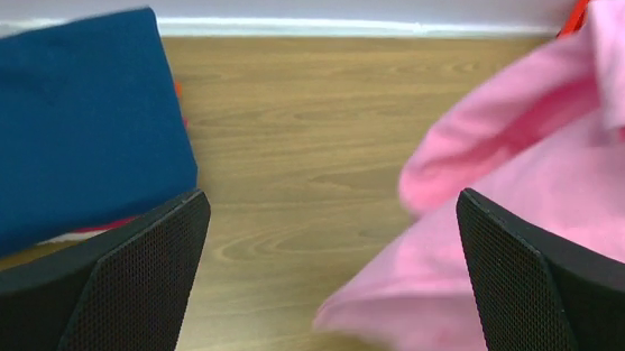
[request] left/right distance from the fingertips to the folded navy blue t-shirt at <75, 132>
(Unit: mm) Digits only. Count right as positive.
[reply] -249
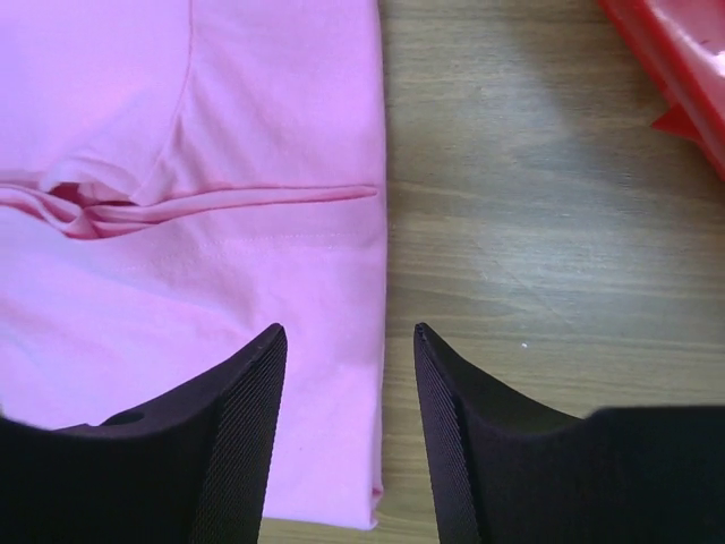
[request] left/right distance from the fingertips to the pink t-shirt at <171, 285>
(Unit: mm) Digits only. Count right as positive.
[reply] -83
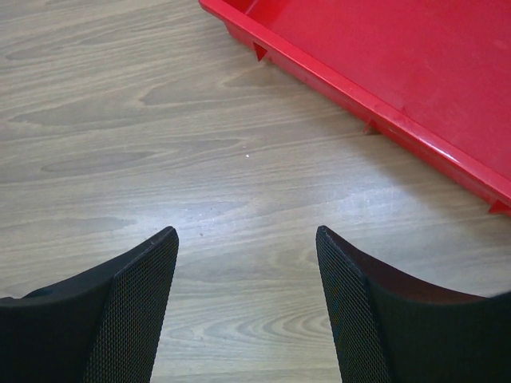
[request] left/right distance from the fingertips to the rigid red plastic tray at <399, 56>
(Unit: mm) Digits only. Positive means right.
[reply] +166
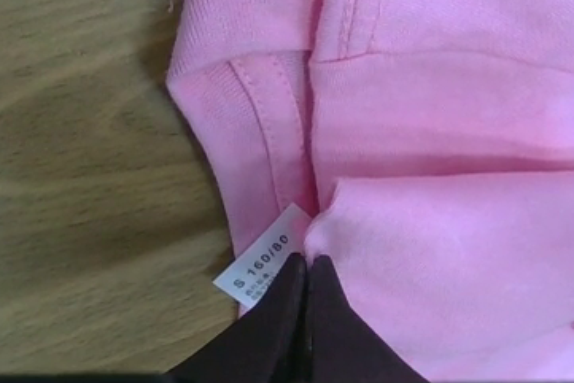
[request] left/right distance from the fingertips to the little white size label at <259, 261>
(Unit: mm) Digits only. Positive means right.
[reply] -14
